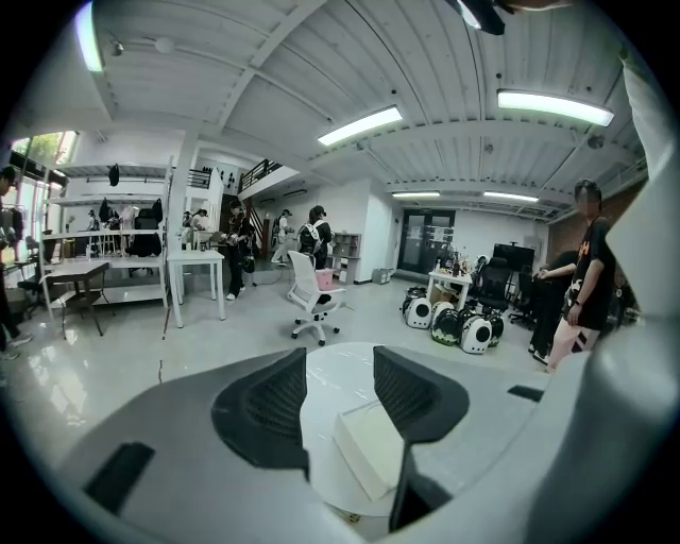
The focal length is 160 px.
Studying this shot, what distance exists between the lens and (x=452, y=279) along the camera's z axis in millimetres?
2006

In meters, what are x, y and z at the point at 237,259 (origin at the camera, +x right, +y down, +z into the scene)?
(-1.821, -0.181, 2.487)

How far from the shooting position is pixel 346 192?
441.3cm

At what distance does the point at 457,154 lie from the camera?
2.266 metres

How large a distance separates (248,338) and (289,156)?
360.7cm

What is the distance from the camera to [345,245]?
4498 millimetres

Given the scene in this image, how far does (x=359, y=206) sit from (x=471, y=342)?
3.918 metres

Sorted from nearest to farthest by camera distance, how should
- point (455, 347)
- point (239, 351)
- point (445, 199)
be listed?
point (239, 351), point (455, 347), point (445, 199)

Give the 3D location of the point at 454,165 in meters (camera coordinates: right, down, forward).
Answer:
(2.363, -2.235, 2.646)

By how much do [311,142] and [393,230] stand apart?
382.2 centimetres

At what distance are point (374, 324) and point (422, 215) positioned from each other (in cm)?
501.5

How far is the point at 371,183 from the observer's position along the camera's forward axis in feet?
13.149

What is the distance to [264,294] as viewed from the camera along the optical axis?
2.720m

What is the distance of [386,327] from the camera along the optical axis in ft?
6.843

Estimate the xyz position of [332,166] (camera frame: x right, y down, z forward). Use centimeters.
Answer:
(-27.2, -262.5, 363.4)

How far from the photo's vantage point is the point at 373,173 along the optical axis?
3.852 m

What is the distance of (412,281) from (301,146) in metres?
5.283

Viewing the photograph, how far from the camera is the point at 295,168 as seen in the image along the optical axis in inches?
129.49

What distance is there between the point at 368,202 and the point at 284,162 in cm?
229.5

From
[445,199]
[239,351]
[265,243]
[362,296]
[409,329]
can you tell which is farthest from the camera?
[265,243]

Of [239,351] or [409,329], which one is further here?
[409,329]

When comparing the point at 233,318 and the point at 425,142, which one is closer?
the point at 233,318

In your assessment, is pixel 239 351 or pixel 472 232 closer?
pixel 239 351
